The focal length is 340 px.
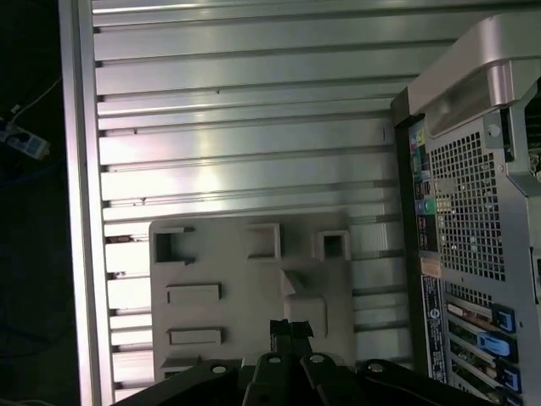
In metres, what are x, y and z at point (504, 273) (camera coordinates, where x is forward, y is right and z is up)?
(0.231, 0.163, -0.049)

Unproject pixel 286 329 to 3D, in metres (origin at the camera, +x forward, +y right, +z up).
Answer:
(0.151, 0.007, -0.057)

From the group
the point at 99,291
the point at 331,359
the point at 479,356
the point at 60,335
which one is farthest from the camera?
the point at 60,335

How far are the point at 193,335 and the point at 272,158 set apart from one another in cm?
20.7

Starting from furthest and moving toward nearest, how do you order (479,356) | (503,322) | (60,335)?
(60,335) > (479,356) > (503,322)

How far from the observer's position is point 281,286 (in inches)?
14.16

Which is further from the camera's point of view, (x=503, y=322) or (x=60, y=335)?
(x=60, y=335)

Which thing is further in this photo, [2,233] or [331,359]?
[2,233]

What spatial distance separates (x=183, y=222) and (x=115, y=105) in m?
0.152

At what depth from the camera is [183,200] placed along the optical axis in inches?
14.56

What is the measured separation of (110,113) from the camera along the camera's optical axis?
0.373 meters

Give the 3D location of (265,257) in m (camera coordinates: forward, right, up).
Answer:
(0.332, -0.005, -0.054)

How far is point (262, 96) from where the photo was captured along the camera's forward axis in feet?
1.238

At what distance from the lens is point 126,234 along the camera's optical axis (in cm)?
36.6

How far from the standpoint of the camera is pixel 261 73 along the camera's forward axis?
378mm

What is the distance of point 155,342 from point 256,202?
0.184m

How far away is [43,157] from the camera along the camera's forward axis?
117.6cm

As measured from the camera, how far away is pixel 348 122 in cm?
37.8

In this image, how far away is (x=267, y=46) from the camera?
1.245 feet

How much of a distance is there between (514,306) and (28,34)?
5.211 feet

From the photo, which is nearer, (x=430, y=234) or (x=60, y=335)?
(x=430, y=234)

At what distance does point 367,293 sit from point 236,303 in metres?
0.144

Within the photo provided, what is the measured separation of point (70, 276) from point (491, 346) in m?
1.266
